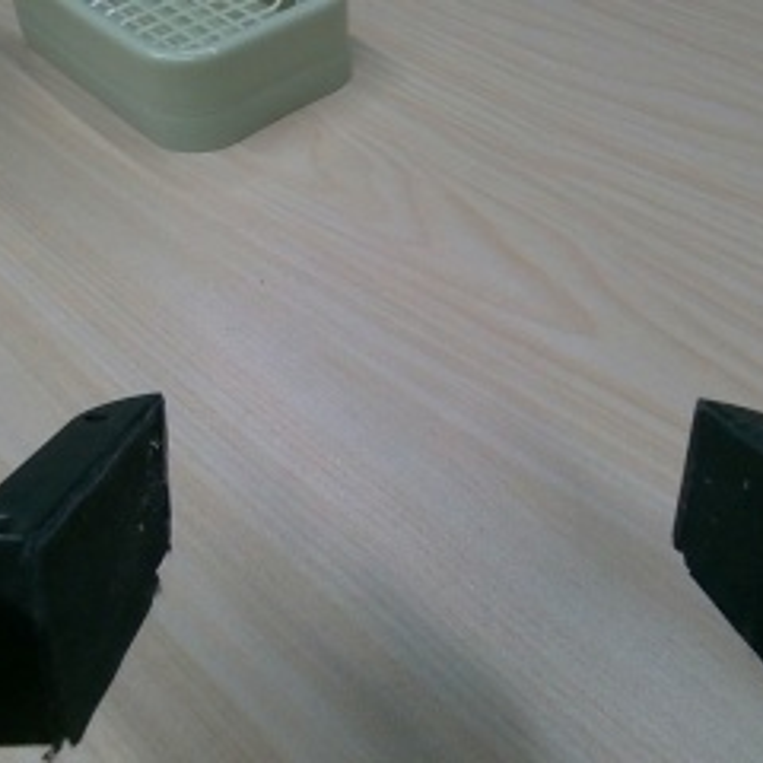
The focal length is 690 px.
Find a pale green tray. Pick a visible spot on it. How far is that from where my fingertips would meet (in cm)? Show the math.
Where the fingertips would meet: at (409, 421), depth ≈ 11.2 cm
Pale green tray: at (205, 68), depth ≈ 21.5 cm
Forward = object depth - fingertip depth = 21.5 - 11.2 = 10.3 cm
Right of the fingertips ≈ -5.6 cm
Down from the fingertips ≈ -10.4 cm
Straight-line distance = √(forward² + right² + down²) = √(10.3² + (-5.6)² + (-10.4)²) = 15.7 cm
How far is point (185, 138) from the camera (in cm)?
22.8
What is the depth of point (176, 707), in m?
0.14
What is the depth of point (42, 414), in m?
0.17
